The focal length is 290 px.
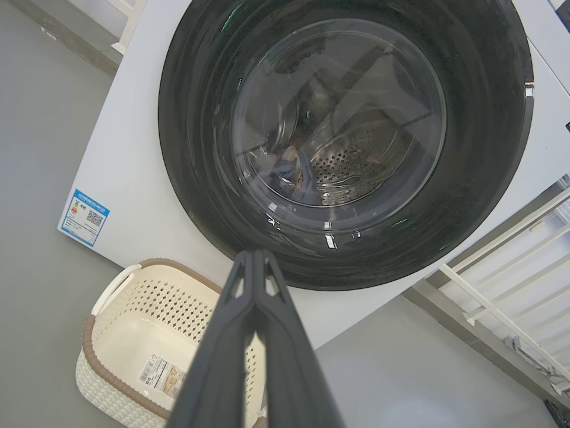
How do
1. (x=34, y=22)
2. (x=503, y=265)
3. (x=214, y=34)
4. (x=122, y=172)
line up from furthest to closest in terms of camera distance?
(x=503, y=265), (x=34, y=22), (x=122, y=172), (x=214, y=34)

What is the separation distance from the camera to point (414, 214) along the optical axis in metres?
0.435

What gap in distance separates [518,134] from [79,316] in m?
0.683

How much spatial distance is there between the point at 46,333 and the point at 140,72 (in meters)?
0.412

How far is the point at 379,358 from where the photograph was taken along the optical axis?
0.967m

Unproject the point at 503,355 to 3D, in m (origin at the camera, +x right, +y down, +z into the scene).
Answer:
(0.959, 0.620, 1.318)

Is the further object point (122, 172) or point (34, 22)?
point (34, 22)

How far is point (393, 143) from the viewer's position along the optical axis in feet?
1.412

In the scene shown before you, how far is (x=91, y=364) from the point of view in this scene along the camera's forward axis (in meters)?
0.319

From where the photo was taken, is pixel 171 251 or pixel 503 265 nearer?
pixel 171 251

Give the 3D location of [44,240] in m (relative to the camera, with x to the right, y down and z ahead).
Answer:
(-0.447, 0.050, 0.499)

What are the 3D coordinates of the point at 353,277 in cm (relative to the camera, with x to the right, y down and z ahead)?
(10.8, 10.2, 47.4)

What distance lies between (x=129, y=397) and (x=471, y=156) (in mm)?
502

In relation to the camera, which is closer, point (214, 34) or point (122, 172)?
point (214, 34)

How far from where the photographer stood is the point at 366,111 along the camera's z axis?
0.418 meters

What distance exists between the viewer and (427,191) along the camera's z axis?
421 millimetres

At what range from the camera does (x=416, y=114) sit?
399mm

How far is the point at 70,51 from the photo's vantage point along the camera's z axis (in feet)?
3.129

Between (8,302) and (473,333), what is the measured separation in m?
1.575

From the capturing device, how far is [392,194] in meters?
0.460

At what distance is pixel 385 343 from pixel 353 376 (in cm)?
27.7

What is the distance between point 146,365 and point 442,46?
63.2cm

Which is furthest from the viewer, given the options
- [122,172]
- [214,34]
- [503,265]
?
[503,265]
